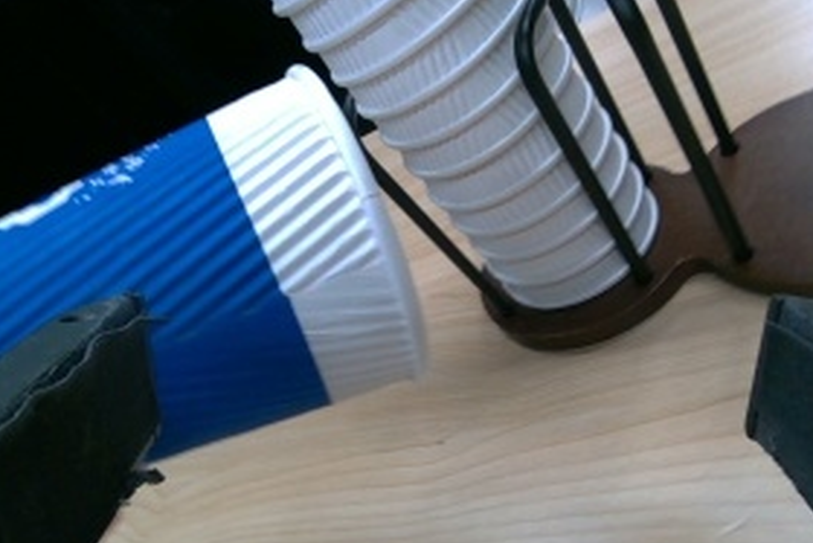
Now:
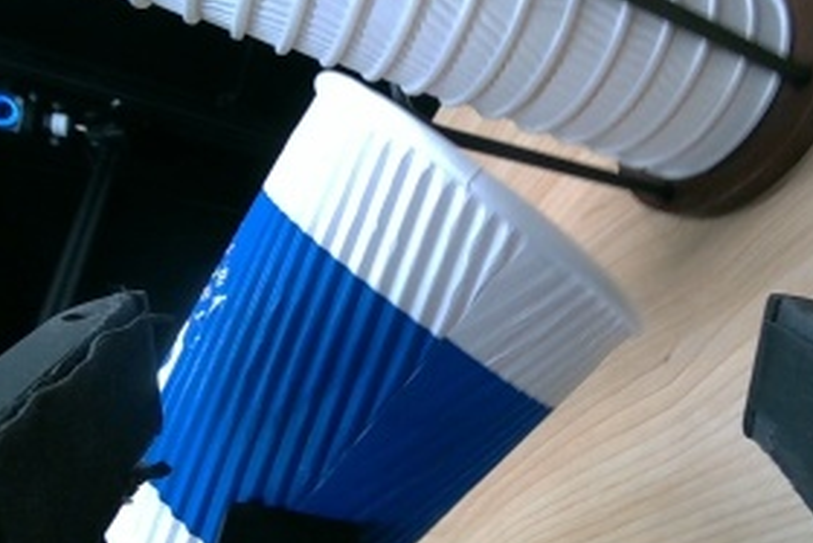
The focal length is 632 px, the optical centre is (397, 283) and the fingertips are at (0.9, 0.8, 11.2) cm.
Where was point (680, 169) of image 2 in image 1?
[526, 298]
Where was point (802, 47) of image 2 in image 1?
[654, 257]
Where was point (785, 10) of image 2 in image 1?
[655, 223]
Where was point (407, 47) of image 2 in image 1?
[384, 78]
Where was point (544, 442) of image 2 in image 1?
[302, 467]
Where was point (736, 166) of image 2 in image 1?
[566, 318]
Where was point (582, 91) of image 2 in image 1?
[493, 195]
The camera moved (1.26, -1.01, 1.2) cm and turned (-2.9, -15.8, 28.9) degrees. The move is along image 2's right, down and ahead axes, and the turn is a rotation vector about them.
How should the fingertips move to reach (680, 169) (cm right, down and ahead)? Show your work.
Match in image 1: (526, 298)
Lens distortion: small, but the shift is too small to rely on once the turn is undone
Estimated depth ≈ 24.4 cm
Right of the camera = (x − centre x) × depth ÷ focal length = (680 − 397) × 24.4 ÷ 632 = 10.9 cm
Down from the camera = (y − centre y) × depth ÷ focal length = (169 − 283) × 24.4 ÷ 632 = -4.4 cm
From the fingertips = (right, down, depth) − fingertips = (10.9, -4.4, 24.4) − (0.9, 0.8, 11.2) = (10.0, -5.2, 13.2) cm
Between the fingers? no
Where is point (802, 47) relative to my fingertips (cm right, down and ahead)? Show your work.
Match in image 1: (654, 257)
Lens distortion: small, but the shift is too small to rely on once the turn is undone
Estimated depth ≈ 21.0 cm
Right of the camera ≈ 13.6 cm
Down from the camera ≈ -7.9 cm
From the fingertips = (right, down, depth) − fingertips = (13.6, -7.9, 21.0) − (0.9, 0.8, 11.2) = (12.7, -8.7, 9.8) cm
Between the fingers? no
